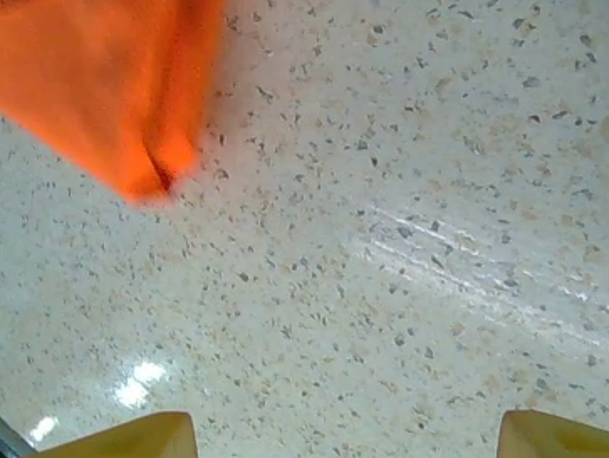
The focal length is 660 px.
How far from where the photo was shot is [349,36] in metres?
0.172

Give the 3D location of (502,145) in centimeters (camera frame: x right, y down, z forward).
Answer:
(4.7, -2.0, 15.4)

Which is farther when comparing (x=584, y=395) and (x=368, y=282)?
(x=368, y=282)

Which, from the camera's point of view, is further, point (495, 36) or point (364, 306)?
point (364, 306)

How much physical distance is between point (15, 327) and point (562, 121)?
1.051 ft

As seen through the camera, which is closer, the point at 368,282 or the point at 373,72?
the point at 373,72

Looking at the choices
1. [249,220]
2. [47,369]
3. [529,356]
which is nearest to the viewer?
[529,356]

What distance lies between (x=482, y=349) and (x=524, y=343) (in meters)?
0.013

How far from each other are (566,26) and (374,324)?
0.101m

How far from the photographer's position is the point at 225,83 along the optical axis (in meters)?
0.207

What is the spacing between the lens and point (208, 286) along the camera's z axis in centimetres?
24.4

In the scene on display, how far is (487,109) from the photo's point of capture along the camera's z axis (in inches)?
6.04

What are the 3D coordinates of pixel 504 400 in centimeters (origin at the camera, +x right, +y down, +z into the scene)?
(5.4, 4.6, 17.6)

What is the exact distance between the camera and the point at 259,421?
9.84 inches

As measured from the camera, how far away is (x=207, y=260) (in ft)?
0.789

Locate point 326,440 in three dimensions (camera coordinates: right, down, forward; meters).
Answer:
(0.008, 0.073, 0.229)

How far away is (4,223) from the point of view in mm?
338

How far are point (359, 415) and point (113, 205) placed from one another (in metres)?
0.130

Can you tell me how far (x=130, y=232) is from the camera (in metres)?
0.267

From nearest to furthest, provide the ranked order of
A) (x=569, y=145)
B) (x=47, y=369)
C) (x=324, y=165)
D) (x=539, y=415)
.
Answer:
1. (x=539, y=415)
2. (x=569, y=145)
3. (x=324, y=165)
4. (x=47, y=369)

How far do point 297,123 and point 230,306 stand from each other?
79 millimetres

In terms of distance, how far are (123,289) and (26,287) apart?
0.090 meters

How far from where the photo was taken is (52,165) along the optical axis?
29.0 centimetres
